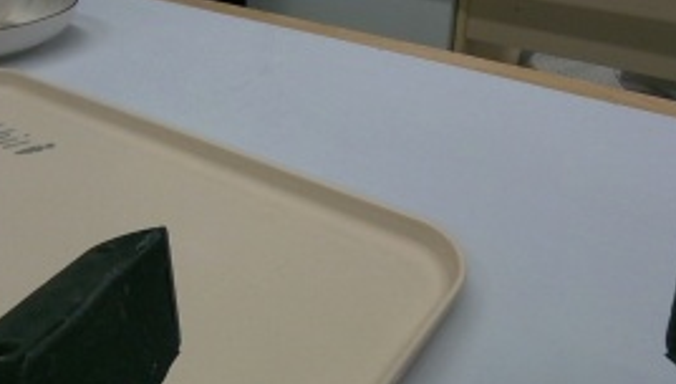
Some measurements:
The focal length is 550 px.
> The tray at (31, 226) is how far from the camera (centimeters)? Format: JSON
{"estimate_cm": 25.5}
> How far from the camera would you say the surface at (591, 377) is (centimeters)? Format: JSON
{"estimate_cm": 17.9}
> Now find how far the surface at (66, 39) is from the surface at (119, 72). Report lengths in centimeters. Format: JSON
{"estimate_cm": 10.6}
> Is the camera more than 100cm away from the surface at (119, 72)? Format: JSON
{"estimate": false}
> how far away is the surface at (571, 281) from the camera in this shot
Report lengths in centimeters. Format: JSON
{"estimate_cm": 22.0}
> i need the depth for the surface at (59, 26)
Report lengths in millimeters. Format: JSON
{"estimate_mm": 459}
